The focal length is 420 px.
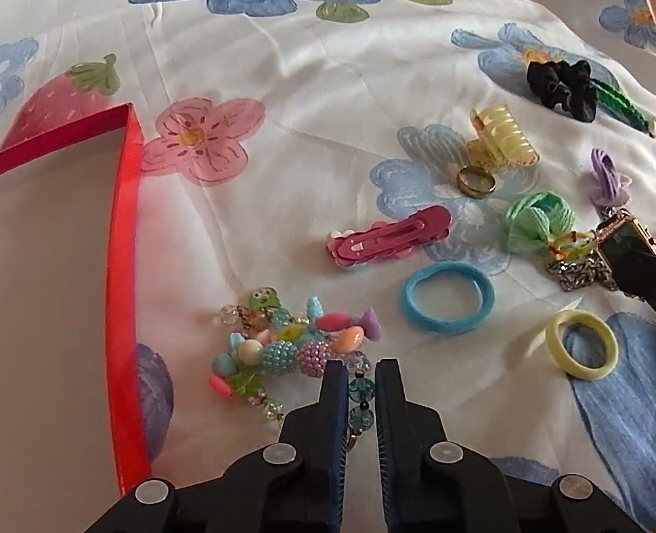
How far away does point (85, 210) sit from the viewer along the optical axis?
197 mm

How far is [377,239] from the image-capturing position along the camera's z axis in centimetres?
19.1

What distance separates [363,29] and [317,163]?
167 millimetres

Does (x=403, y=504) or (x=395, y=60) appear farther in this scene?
(x=395, y=60)

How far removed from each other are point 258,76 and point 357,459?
0.239m

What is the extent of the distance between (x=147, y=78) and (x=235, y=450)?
0.825 feet

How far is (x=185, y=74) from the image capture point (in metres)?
0.259

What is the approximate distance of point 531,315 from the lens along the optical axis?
0.561ft

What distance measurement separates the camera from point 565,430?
0.432 feet

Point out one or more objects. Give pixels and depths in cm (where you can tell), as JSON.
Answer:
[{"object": "red-rimmed tray", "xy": [125, 238], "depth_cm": 16.8}, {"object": "colourful bead bracelet", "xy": [287, 346]}, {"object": "watch", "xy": [624, 241], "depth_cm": 14.4}, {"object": "blue hair tie", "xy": [445, 299]}]

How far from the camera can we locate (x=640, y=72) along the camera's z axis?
436 mm

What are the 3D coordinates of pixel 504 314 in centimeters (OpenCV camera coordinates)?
(7.7, 2.1, 17.1)

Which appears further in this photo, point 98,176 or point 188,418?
point 98,176

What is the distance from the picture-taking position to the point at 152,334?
0.164m

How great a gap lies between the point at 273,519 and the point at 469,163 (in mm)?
220

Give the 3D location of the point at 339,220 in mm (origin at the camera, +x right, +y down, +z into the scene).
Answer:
(5, -22, 201)

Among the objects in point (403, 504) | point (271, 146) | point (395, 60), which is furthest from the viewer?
point (395, 60)

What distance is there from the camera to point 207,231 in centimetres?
19.6
